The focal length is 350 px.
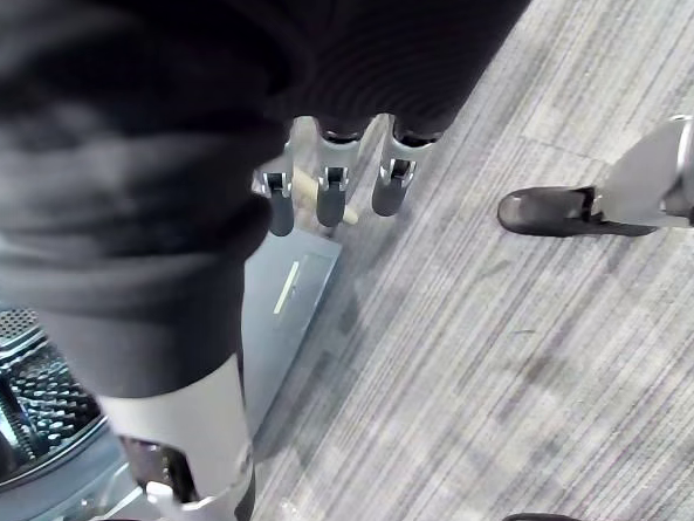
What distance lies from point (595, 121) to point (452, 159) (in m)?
0.199

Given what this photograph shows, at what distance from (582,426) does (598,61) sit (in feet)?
1.719

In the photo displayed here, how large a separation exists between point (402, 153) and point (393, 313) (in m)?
0.539

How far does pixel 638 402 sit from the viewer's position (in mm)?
493

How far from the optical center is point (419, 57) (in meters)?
0.064

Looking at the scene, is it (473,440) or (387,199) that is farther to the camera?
(473,440)

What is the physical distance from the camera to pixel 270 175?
0.131 metres

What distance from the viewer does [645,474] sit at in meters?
0.481

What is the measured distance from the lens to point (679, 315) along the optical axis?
1.588 feet

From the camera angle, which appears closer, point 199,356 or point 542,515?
point 199,356

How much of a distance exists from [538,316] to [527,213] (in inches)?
6.11

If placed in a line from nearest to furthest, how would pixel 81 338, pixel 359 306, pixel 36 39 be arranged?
pixel 36 39 → pixel 81 338 → pixel 359 306

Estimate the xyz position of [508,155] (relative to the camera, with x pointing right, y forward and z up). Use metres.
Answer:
(0.254, 0.585, 0.167)

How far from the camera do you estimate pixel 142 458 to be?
75mm

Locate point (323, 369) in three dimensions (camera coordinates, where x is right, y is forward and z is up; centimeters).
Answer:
(-4.8, 70.2, -21.6)

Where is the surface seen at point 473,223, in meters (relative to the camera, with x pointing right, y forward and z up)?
(0.206, 0.599, 0.062)

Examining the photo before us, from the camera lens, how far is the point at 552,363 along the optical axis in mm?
537

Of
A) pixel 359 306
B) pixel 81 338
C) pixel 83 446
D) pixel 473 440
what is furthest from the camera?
pixel 359 306

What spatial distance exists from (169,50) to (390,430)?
0.680m

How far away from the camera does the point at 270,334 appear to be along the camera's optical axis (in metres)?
0.605

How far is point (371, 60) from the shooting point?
62 mm

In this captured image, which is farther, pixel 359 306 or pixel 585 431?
pixel 359 306

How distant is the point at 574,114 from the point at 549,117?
0.102 ft
